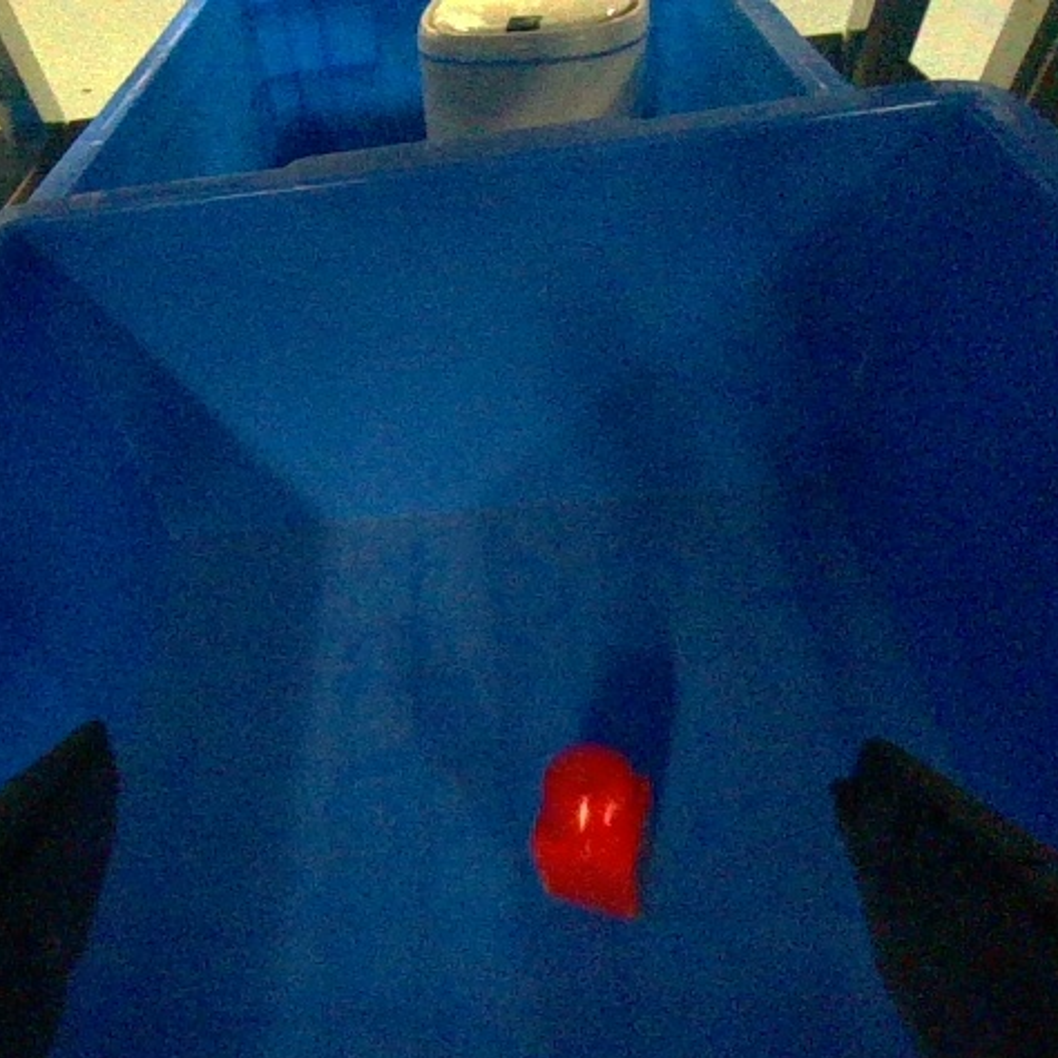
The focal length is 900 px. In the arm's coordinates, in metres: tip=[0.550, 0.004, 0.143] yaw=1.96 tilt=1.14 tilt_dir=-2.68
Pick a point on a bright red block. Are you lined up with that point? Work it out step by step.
Bright red block: pixel (590, 829)
Spot straight below the gripper: (535, 1019)
Gap right in the picture ~ 0.020 m
Gap up in the picture ~ 0.047 m
Picture right, in the arm's axes = (cos(yaw), sin(yaw)) = (cos(1.96), sin(1.96)) = (-0.379, 0.925)
Picture up, in the arm's axes = (-sin(yaw), cos(yaw)) = (-0.925, -0.379)
Move = gap right * picture right + gap up * picture up = 0.020 * (-0.379, 0.925) + 0.047 * (-0.925, -0.379) = (-0.051, 0.001) m
Goal = tip + move = (0.550, 0.004) + (-0.051, 0.001) = (0.499, 0.005) m
Length of the move = sqrt((-0.051)**2 + 0.001**2) = 0.051 m
Lined up (within 0.02 m)? 0.051 >= 0.02, so no
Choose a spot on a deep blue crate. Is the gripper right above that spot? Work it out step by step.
Deep blue crate: pixel (231, 447)
Spot straight below the gripper: (535, 1019)
Gap right in the picture ~ -0.120 m
Gap up in the picture ~ 0.226 m
Picture right, in the arm's axes = (cos(yaw), sin(yaw)) = (cos(1.96), sin(1.96)) = (-0.379, 0.925)
Picture up, in the arm's axes = (-sin(yaw), cos(yaw)) = (-0.925, -0.379)
Move = gap right * picture right + gap up * picture up = -0.120 * (-0.379, 0.925) + 0.226 * (-0.925, -0.379) = (-0.164, -0.197) m
Goal = tip + move = (0.550, 0.004) + (-0.164, -0.197) = (0.386, -0.193) m
Length of the move = sqrt((-0.164)**2 + (-0.197)**2) = 0.256 m
Lined up (within 0.02 m)? 0.256 >= 0.02, so no
